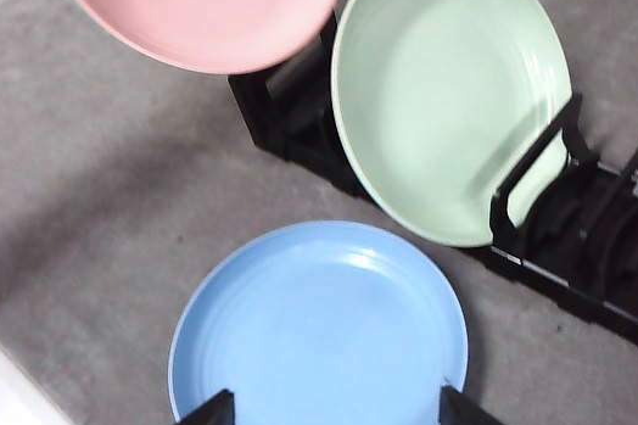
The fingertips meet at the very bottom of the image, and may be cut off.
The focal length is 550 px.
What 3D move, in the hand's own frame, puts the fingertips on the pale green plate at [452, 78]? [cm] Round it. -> The hand-frame displacement from the fingertips to the pale green plate at [452, 78] is 8cm right, 6cm up and 31cm forward.
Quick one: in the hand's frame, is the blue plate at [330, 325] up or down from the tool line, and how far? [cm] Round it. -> The up/down move of the end effector in its own frame that lines it up with the blue plate at [330, 325] is 10cm down.
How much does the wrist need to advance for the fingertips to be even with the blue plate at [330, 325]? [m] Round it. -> The fingertips would draw level with the blue plate at [330, 325] after a forward move of 0.25m.
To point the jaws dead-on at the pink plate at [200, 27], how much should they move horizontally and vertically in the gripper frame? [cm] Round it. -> The alignment correction needed for the pink plate at [200, 27] in the tool frame is 9cm left and 9cm up.
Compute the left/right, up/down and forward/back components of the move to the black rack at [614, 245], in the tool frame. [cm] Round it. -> The hand-frame displacement from the fingertips to the black rack at [614, 245] is 18cm right, 4cm down and 24cm forward.
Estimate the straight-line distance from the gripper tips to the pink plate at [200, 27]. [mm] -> Measured from the fingertips, the pink plate at [200, 27] is 310mm away.
